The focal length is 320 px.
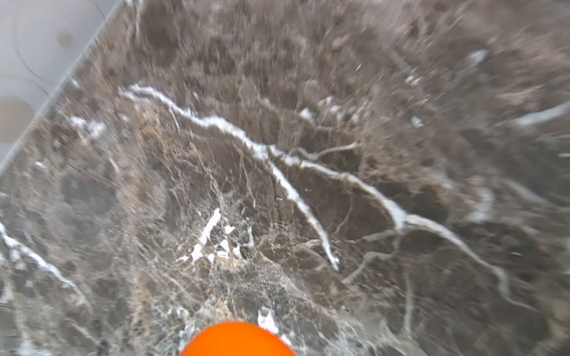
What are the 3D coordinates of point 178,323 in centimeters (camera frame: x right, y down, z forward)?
(-7.6, 9.8, 21.8)

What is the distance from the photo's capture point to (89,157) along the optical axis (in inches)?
10.87

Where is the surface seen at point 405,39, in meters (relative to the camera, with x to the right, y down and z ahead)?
(0.078, -0.085, 0.234)

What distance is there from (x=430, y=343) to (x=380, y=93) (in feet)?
0.473

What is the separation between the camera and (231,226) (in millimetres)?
228

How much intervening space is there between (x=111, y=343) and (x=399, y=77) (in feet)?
0.895

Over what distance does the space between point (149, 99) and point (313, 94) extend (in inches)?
5.66

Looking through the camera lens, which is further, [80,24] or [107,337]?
[80,24]

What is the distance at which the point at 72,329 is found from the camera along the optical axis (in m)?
0.237

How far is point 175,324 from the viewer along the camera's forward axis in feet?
0.716

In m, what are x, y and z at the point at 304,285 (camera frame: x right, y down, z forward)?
(0.011, 0.065, 0.207)

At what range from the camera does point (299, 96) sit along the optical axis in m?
0.242

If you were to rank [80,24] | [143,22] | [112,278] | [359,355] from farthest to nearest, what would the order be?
[80,24] > [143,22] > [112,278] > [359,355]

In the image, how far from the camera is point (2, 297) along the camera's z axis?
26.2 cm

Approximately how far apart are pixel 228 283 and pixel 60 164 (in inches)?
7.99

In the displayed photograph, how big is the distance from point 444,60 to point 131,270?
258 mm

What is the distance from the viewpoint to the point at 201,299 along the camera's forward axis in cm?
21.9

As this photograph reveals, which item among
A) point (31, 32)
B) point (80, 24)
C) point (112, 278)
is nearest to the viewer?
point (112, 278)

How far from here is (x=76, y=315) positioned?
0.239 m

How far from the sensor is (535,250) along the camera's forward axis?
0.188 metres

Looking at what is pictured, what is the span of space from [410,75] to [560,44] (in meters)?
0.076

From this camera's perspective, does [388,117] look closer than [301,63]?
Yes

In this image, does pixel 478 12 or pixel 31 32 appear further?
pixel 31 32
